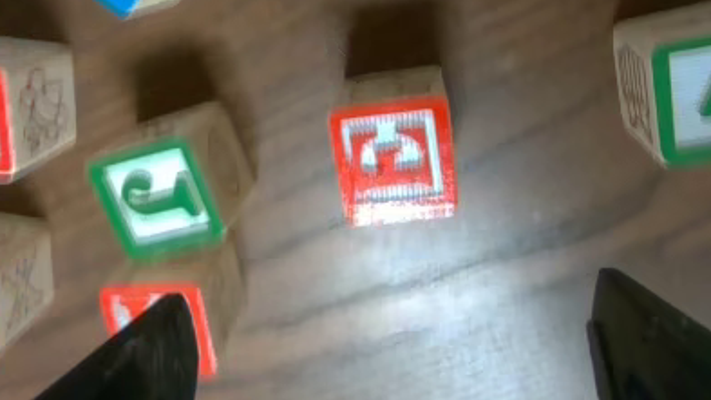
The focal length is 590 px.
Input: Check which is nearer my gripper tips — the askew cube @ (x=391, y=138) or the green-lettered cube @ (x=174, y=178).
Output: askew cube
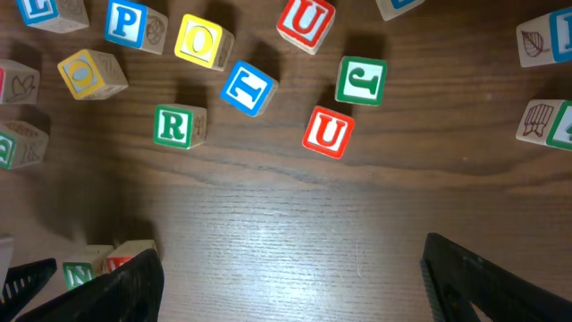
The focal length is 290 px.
Input: Check which is nearer my gripper tips — the green-lettered cube @ (x=362, y=72) or the light-wood cube @ (x=19, y=76).
Output: green-lettered cube
